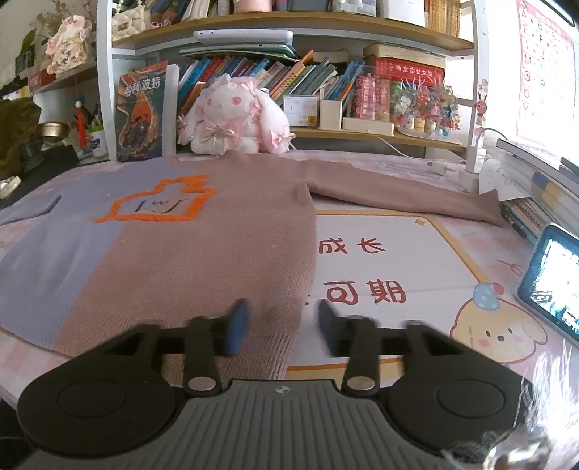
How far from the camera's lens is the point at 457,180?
43.2 cm

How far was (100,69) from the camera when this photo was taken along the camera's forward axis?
0.467m

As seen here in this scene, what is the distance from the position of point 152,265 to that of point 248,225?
103 mm

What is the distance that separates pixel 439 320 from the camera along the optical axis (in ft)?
0.529

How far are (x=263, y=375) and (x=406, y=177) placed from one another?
0.419 metres

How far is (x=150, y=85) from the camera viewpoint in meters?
0.488

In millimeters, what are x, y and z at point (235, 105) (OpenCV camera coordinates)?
(-86, -261, 468)

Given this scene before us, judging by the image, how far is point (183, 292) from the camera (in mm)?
164

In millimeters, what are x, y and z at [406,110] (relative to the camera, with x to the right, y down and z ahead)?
(303, -314, 545)

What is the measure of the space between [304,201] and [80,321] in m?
0.249

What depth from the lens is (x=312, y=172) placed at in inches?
15.62

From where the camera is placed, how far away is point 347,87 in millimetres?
554

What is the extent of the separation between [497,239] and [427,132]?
0.431 metres

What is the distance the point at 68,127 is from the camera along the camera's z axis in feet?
2.117

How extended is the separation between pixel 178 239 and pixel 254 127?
13.13 inches

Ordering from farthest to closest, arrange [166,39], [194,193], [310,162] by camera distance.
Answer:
[166,39] → [310,162] → [194,193]

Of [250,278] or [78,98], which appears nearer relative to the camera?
[250,278]

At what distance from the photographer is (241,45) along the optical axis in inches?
19.26

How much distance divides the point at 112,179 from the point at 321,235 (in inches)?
15.45

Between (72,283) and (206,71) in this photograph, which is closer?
(72,283)

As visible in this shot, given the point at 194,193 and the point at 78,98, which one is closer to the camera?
the point at 194,193

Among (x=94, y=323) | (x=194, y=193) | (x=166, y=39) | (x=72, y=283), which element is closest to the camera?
(x=94, y=323)

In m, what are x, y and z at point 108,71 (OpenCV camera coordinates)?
(-0.430, -0.423, 0.473)
